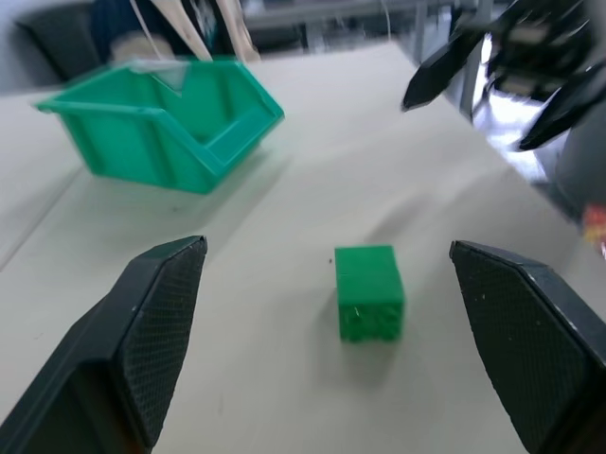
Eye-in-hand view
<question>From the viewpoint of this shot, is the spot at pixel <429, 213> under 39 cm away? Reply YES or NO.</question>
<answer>YES.</answer>
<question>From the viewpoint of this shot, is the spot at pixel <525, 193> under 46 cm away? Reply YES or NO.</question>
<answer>YES.</answer>
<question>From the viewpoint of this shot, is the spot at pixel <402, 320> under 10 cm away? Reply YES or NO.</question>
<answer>NO.</answer>
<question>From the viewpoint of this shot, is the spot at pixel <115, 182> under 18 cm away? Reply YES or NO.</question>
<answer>NO.</answer>
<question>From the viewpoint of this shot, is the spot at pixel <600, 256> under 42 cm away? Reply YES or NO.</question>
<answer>YES.</answer>
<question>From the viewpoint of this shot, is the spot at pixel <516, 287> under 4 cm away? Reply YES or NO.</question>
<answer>NO.</answer>
